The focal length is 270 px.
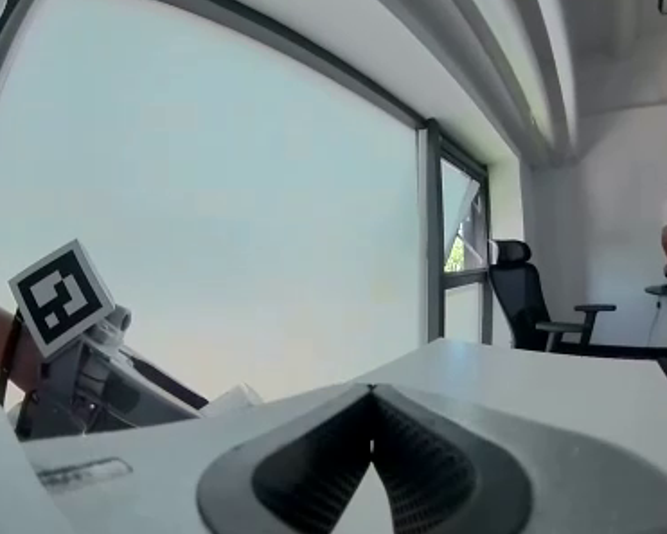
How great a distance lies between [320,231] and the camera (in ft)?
3.124

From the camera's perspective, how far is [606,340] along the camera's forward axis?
1.783 metres

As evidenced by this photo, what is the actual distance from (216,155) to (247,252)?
0.946 ft

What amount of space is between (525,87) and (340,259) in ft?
4.630

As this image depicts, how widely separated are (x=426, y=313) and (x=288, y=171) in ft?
3.197

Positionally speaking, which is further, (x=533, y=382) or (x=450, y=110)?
(x=450, y=110)

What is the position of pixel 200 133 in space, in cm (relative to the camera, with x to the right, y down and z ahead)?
(-37.4, -35.5, 67.1)

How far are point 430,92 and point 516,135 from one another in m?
1.206

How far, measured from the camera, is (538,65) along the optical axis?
36.83 inches

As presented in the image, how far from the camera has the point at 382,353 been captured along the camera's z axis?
1.196 meters

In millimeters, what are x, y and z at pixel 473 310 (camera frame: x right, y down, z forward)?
(1099, 358, 1964)

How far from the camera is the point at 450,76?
2.896ft

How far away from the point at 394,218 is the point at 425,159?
1.275 feet

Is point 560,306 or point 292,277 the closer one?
point 292,277

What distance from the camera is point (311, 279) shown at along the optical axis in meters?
0.938

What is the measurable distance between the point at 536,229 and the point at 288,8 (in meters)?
2.789

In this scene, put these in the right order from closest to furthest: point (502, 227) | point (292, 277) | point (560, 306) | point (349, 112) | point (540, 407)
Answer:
1. point (540, 407)
2. point (292, 277)
3. point (349, 112)
4. point (502, 227)
5. point (560, 306)

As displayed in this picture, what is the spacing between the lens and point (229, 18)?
0.612 meters

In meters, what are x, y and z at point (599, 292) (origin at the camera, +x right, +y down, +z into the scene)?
(2.449, 0.288, 1.828)

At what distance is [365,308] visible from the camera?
43.99 inches

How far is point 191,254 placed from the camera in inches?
27.03

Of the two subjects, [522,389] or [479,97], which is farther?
[479,97]

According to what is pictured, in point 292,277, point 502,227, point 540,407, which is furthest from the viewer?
point 502,227
